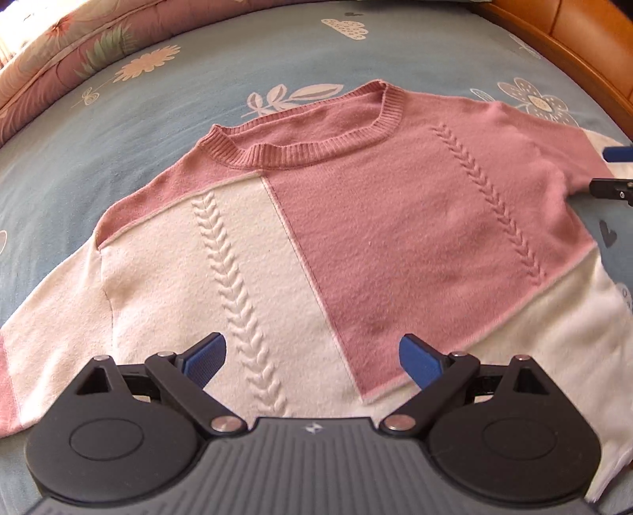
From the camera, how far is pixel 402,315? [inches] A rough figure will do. 7 in.
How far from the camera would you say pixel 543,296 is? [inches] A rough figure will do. 7 in.
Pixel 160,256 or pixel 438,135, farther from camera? Pixel 438,135.
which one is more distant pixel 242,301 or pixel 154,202 Pixel 154,202.
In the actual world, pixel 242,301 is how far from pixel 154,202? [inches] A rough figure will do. 5 in.
